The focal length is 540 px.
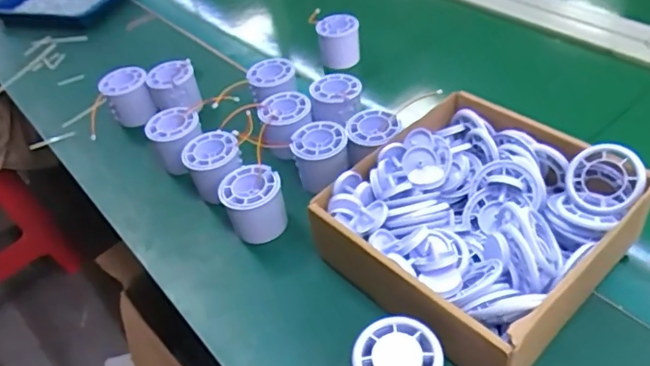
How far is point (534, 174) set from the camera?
0.448m

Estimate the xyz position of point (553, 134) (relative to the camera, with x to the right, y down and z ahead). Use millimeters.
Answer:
(198, -42, 464)

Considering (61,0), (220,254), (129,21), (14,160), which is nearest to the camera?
(220,254)

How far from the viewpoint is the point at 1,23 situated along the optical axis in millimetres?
923

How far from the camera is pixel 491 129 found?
0.486 m

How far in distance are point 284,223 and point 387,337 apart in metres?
0.173

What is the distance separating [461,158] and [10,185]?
1.084 meters

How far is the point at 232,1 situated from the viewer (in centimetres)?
177.0

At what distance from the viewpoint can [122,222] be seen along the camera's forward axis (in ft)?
1.849

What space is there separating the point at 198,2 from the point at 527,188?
5.179 feet

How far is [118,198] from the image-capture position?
588 millimetres

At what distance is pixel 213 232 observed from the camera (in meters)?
0.532

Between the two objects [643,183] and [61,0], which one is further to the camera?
[61,0]

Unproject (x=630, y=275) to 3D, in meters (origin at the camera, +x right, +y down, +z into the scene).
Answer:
(0.243, 0.073, 0.426)

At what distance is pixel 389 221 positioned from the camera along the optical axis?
0.427 meters

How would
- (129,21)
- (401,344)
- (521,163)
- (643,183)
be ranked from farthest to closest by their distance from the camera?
(129,21), (521,163), (643,183), (401,344)

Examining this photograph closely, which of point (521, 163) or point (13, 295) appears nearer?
point (521, 163)

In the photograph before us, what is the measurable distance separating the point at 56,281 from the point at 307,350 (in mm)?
1351

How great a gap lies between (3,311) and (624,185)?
1.422 meters

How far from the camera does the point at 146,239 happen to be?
0.537 meters

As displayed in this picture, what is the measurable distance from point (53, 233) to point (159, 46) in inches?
28.42

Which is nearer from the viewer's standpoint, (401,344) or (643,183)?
(401,344)

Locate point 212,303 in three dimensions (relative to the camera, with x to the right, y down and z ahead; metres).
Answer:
(-0.096, 0.103, 0.471)
